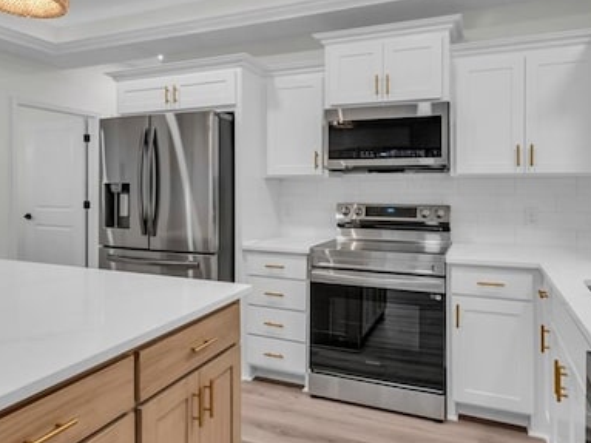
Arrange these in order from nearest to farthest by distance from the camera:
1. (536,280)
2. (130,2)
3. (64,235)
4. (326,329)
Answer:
(536,280), (326,329), (130,2), (64,235)

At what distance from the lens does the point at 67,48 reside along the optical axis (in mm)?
4091

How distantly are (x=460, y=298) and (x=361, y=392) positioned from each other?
0.81m

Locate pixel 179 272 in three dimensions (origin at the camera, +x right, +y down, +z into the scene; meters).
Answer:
(-0.79, 0.34, 3.33)

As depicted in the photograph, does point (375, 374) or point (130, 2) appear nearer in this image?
point (375, 374)

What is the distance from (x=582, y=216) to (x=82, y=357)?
2982 millimetres

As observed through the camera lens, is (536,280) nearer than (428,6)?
Yes

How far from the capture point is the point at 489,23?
325 centimetres

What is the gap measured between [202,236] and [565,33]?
2448mm

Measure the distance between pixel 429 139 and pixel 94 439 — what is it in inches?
97.9

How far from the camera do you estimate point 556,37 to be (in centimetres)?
281

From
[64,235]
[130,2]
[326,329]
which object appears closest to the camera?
[326,329]

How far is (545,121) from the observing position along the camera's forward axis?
290 centimetres

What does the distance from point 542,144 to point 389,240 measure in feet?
3.64

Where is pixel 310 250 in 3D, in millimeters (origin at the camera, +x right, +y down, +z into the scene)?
(91, 179, 3134)

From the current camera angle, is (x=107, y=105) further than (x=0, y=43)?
Yes

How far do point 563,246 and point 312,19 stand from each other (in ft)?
7.14

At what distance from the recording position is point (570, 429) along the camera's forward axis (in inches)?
74.1

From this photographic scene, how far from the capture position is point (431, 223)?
11.1 feet

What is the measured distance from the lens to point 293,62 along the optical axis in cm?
367

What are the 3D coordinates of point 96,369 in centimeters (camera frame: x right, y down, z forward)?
(-48, 35, 118)

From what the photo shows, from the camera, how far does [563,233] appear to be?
3.14 m

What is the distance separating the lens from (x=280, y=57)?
3822 mm
